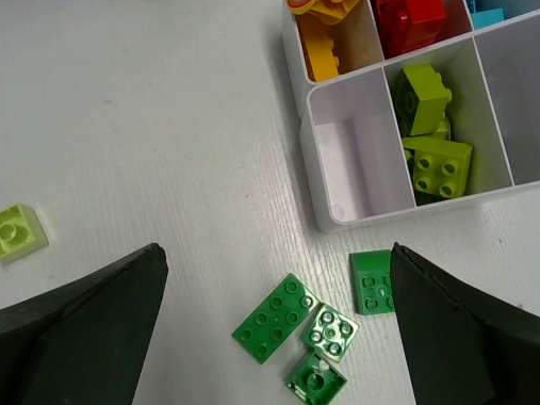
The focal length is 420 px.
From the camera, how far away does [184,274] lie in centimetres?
32.4

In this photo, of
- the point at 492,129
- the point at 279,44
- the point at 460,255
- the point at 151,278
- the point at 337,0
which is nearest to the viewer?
the point at 151,278

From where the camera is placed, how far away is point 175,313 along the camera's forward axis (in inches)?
12.52

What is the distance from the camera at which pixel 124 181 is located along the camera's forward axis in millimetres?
338

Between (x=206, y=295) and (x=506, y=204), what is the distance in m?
0.26

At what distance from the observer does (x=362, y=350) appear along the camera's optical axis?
0.32 metres

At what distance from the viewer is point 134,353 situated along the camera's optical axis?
4.88 inches

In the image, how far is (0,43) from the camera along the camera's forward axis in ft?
1.18

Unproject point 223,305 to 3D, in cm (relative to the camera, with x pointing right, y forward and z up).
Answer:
(-3.5, 32.0, -7.8)

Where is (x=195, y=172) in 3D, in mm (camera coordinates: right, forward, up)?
(-59, 341, 24)

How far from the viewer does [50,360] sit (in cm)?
8.3

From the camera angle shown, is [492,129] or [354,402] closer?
[492,129]

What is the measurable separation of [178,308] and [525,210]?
296 mm

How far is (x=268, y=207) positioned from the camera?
0.34m

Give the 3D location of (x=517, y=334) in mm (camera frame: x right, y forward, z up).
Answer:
(44, 71, -23)

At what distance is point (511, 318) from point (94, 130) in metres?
0.34

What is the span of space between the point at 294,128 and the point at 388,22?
0.12 meters

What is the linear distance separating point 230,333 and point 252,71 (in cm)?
21.5

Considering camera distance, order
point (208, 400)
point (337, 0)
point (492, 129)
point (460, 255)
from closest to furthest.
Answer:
point (492, 129) < point (337, 0) < point (208, 400) < point (460, 255)

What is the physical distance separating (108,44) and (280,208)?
0.20 meters

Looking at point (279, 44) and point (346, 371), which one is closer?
point (346, 371)

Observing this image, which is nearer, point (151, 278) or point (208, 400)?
point (151, 278)

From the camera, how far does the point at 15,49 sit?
14.13 inches
